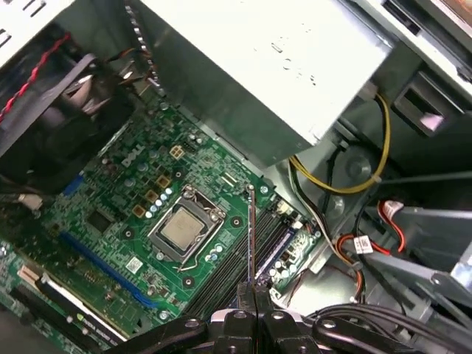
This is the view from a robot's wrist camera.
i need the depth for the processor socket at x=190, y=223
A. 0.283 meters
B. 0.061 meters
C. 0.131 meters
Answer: A.
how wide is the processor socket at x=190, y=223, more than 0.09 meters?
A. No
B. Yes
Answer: A.
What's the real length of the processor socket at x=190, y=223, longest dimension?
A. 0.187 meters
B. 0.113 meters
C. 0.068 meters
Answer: C.
